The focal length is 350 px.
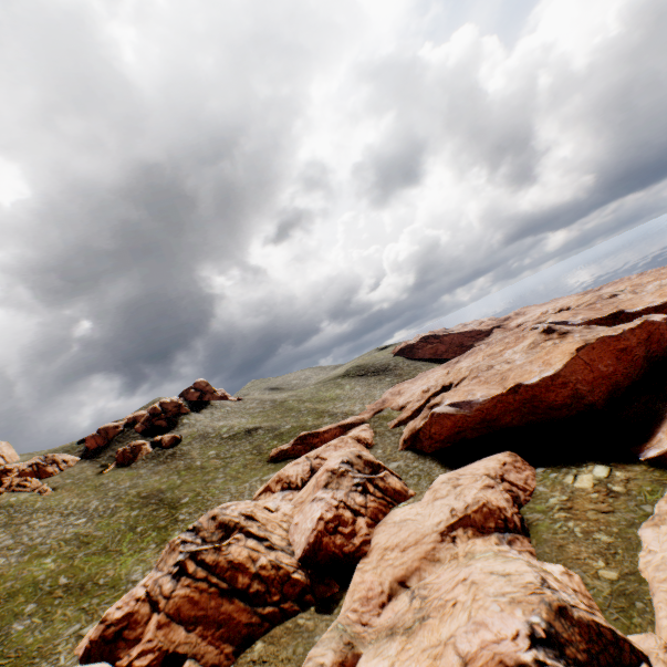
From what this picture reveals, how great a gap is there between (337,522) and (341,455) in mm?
10195

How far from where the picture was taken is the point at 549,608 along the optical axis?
17.8 meters

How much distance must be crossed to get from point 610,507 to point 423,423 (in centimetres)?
2216

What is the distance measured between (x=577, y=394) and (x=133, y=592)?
51724 mm

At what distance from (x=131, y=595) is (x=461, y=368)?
5320 cm

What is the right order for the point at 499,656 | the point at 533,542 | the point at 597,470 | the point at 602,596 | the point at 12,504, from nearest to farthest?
the point at 499,656, the point at 602,596, the point at 533,542, the point at 597,470, the point at 12,504

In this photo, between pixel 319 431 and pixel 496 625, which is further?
pixel 319 431

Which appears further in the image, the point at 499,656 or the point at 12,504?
the point at 12,504

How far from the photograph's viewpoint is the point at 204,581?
1126 inches

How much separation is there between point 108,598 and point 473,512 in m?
35.9

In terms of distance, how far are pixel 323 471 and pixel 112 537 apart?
29374mm

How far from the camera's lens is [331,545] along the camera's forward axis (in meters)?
31.7

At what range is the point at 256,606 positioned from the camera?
27.9 meters

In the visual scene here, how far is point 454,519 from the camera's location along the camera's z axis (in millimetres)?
30517

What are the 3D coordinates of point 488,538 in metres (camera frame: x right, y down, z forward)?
(12.55, 16.75, 28.50)

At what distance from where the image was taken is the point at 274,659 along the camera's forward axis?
2458cm

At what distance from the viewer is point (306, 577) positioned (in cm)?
3013

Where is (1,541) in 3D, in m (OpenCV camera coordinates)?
(-43.62, 27.54, 45.40)

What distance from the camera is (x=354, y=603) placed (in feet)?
88.2

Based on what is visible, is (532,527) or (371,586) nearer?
(371,586)

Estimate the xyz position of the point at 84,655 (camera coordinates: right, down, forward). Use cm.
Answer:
(-1816, 2360, 2509)

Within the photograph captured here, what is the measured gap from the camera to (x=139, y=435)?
7468 cm

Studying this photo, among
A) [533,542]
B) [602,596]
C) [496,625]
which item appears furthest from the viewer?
[533,542]
